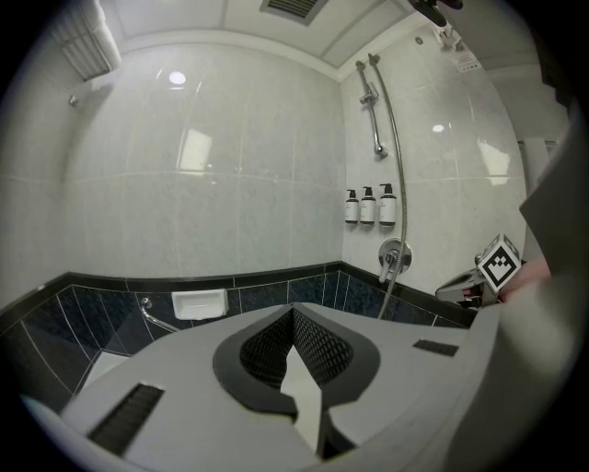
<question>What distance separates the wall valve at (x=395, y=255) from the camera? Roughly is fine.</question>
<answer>Approximately 0.47 m.</answer>
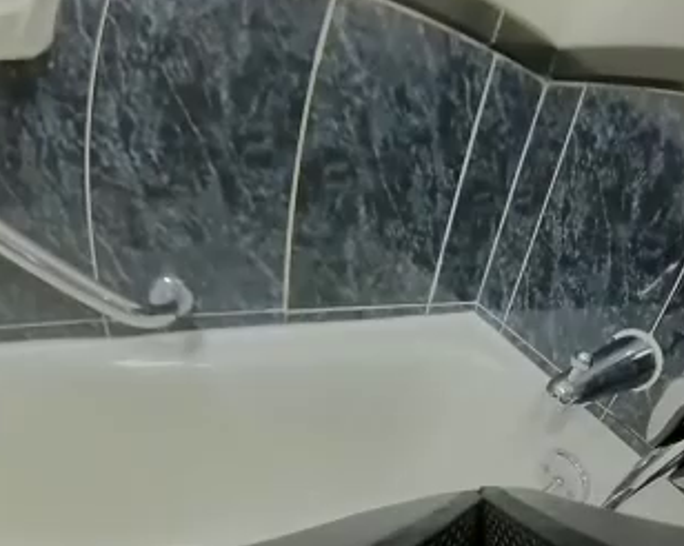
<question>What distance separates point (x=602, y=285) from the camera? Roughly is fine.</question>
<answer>Approximately 0.33 m.</answer>
